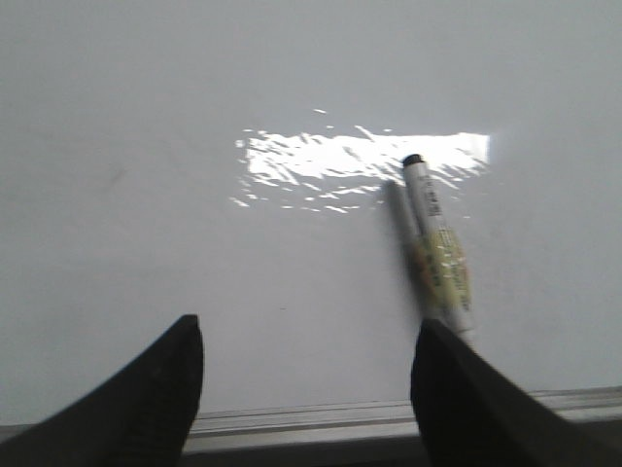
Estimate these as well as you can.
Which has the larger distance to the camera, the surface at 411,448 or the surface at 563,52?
the surface at 563,52
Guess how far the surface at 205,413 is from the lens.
9.7in from the camera.
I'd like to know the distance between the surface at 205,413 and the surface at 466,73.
approx 10.8in
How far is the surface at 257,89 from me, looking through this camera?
I'd estimate 12.0in.
